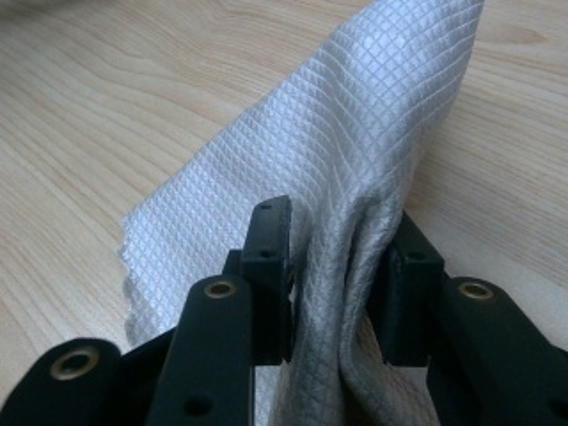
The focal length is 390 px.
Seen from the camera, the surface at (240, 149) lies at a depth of 12.5 centimetres.
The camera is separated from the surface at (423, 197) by 13.4 centimetres.
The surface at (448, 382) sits 6.2 centimetres from the camera.
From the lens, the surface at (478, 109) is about 14.5 centimetres away.
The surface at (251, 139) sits 12.3 centimetres from the camera.
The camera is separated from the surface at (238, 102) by 17.1 centimetres.
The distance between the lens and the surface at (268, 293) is 7.4 centimetres.
